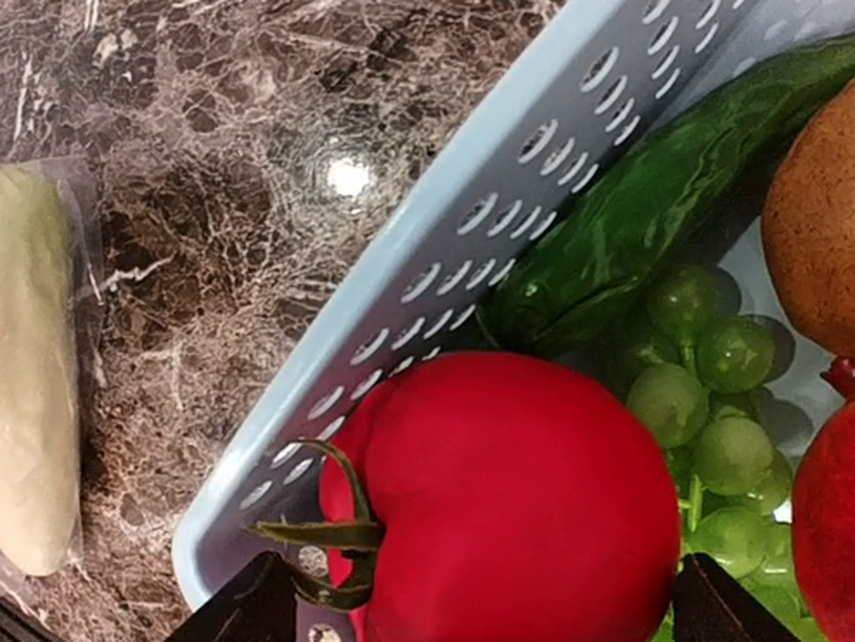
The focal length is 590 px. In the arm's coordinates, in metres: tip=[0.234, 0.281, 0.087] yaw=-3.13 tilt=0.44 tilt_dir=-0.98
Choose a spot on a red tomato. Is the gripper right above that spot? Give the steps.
Red tomato: at (523, 495)
Where the gripper would land: (484, 588)
Offset right in the image ≈ 0.006 m
Offset up in the image ≈ 0.020 m
Image right, in the arm's axes = (cos(yaw), sin(yaw)) = (cos(-3.13), sin(-3.13)) = (-1.000, -0.012)
Image up, in the arm's axes = (-sin(yaw), cos(yaw)) = (0.012, -1.000)
Move = offset right × image right + offset up × image up = 0.006 × (-1.000, -0.012) + 0.020 × (0.012, -1.000) = (-0.006, -0.020) m
New position = tip + move = (0.234, 0.281) + (-0.006, -0.020) = (0.228, 0.261) m
Distance to move = √((-0.006)² + (-0.020)²) = 0.021 m
Lined up (within 0.02 m)? 0.021 ≥ 0.02, so no
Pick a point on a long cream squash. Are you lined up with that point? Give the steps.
Long cream squash: at (7, 236)
Where the gripper would land: (484, 588)
Offset right in the image ≈ -0.156 m
Offset up in the image ≈ 0.066 m
Image right, in the arm's axes = (cos(yaw), sin(yaw)) = (cos(-3.13), sin(-3.13)) = (-1.000, -0.012)
Image up, in the arm's axes = (-sin(yaw), cos(yaw)) = (0.012, -1.000)
Move = offset right × image right + offset up × image up = -0.156 × (-1.000, -0.012) + 0.066 × (0.012, -1.000) = (0.157, -0.064) m
New position = tip + move = (0.234, 0.281) + (0.157, -0.064) = (0.391, 0.217) m
Distance to move = √(0.157² + (-0.064)²) = 0.170 m
Lined up (within 0.02 m)? 0.170 ≥ 0.02, so no
